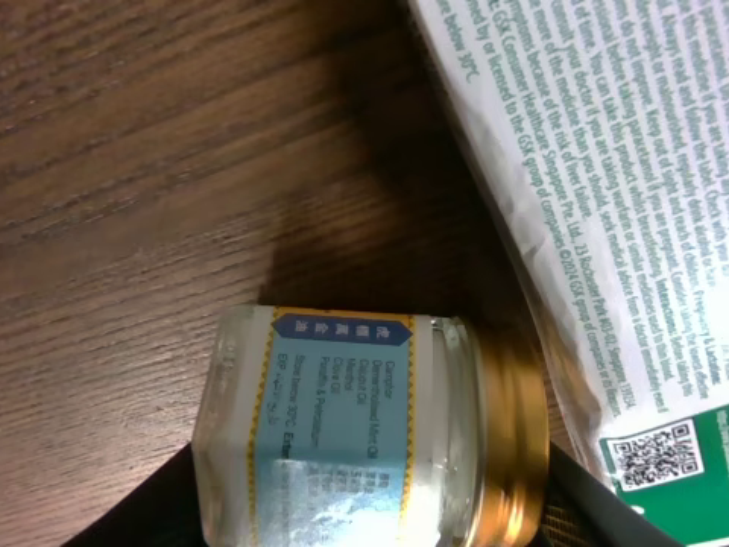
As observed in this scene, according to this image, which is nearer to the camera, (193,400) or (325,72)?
(325,72)

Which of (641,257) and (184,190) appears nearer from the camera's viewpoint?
(641,257)

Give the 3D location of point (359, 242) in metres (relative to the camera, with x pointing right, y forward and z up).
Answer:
(-0.001, 0.100, 0.006)

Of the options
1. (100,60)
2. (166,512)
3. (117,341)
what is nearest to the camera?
(166,512)

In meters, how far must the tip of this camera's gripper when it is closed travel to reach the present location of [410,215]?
0.046

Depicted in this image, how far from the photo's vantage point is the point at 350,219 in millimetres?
98

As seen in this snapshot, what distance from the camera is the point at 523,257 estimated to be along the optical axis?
70 mm

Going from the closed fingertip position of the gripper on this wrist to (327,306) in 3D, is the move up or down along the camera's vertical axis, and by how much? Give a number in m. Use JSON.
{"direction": "up", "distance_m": 0.027}

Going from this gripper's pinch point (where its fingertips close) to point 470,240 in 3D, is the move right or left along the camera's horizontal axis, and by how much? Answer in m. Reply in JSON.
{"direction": "right", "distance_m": 0.020}

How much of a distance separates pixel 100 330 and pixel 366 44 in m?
0.081

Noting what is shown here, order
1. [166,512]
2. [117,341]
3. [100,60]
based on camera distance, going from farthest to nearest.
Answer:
[117,341] → [100,60] → [166,512]

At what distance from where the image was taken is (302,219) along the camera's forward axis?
0.321 feet

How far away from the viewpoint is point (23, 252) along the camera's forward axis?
0.101m

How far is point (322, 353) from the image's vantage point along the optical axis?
7.3 cm

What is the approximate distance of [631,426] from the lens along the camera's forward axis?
79mm

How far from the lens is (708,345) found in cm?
7.3

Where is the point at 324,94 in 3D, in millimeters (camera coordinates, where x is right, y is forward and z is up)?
(-7, 89, 32)

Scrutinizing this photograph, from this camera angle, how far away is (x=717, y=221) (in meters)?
0.066

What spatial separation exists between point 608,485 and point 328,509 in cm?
5.0

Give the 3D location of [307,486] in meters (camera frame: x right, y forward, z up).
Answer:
(-0.008, 0.067, -0.029)

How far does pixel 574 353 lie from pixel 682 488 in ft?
0.114

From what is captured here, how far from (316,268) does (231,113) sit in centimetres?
3.4

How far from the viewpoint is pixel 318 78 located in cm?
8.8

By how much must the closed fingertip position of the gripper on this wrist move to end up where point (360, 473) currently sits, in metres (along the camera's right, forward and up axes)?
(-0.001, -0.029, 0.007)

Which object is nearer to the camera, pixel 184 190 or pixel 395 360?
pixel 395 360

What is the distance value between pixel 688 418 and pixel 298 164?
80 mm

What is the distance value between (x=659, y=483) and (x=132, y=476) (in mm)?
117
